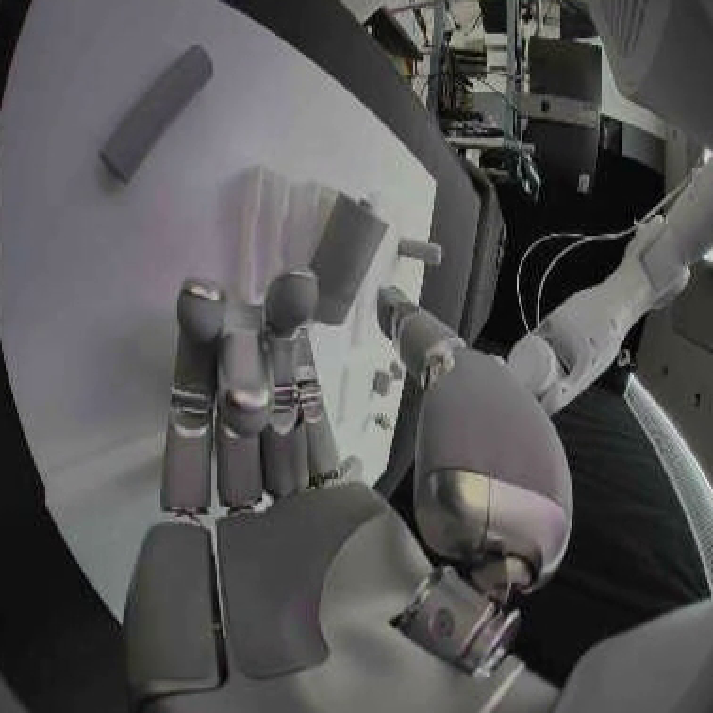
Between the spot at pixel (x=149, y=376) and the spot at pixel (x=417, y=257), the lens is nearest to the spot at pixel (x=149, y=376).
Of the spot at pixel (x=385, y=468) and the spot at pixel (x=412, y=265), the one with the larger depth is the spot at pixel (x=385, y=468).
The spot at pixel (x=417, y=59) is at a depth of 76.9 cm.
